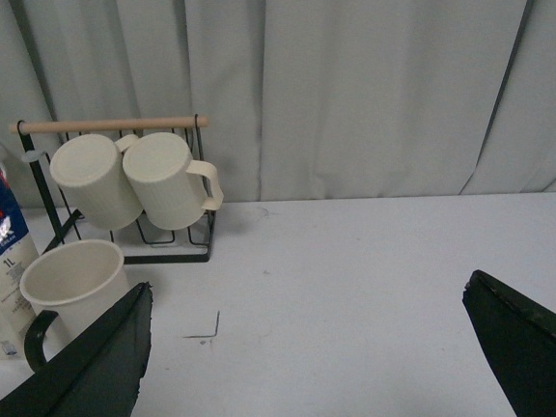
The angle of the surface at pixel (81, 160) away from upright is 64 degrees.
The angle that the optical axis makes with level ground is 33 degrees.
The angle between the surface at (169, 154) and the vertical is 64 degrees.
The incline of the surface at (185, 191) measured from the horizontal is 76 degrees.
